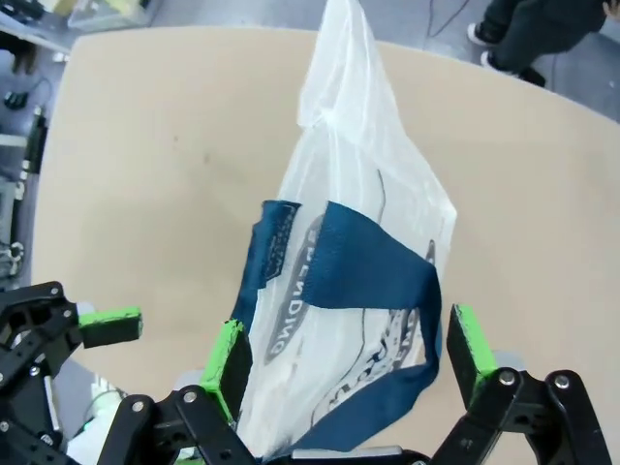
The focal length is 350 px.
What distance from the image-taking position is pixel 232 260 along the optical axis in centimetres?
44.3

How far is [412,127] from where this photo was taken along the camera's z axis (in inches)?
15.11

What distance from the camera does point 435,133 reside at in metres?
0.379

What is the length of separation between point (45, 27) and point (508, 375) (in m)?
2.448

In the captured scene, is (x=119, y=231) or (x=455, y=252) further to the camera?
(x=119, y=231)

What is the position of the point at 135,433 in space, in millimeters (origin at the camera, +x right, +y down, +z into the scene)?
(-46, 51, 74)

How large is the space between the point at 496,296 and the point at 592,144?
240mm

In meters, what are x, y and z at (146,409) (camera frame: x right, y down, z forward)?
(-0.046, 0.048, 0.083)

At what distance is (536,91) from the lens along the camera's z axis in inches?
13.60

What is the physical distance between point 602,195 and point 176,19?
1.715 m

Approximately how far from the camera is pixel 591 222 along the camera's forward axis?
0.345 m

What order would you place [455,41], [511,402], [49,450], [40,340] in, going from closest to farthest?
1. [511,402]
2. [49,450]
3. [40,340]
4. [455,41]

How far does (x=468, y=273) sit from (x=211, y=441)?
37.7cm

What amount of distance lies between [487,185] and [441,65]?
15.5 cm

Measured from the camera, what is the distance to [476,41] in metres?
1.070

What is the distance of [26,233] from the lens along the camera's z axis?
5.123ft

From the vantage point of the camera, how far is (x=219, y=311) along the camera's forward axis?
1.490ft

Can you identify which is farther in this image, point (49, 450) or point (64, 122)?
point (64, 122)

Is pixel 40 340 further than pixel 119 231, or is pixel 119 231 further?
pixel 119 231

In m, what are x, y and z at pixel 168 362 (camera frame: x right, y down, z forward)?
(-0.216, 0.187, 0.481)

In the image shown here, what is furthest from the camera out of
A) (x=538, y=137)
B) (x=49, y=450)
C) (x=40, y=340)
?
(x=538, y=137)

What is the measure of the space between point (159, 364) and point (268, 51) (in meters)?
0.478

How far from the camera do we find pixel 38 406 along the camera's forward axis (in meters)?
0.112
